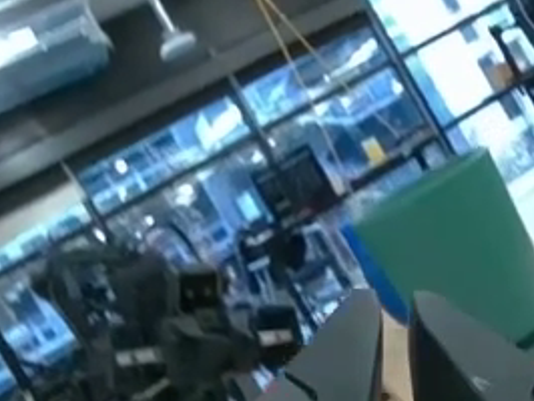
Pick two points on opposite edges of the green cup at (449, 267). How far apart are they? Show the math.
True size ≈ 6.8 cm
Endpoints: (396, 292), (527, 231)
Size in the image = √((527 - 396)² + (292 - 231)²) = 145 px
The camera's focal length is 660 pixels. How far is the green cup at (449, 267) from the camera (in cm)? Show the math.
Depth = focal length · true size / size in the image = 660 · 6.8 / 145 = 31.0 cm
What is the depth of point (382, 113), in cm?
444.7
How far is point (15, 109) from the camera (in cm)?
404.4
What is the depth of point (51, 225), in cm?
405.2
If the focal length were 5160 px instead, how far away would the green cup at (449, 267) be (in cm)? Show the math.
Depth = focal length · true size / size in the image = 5160 · 6.8 / 145 = 242.0 cm
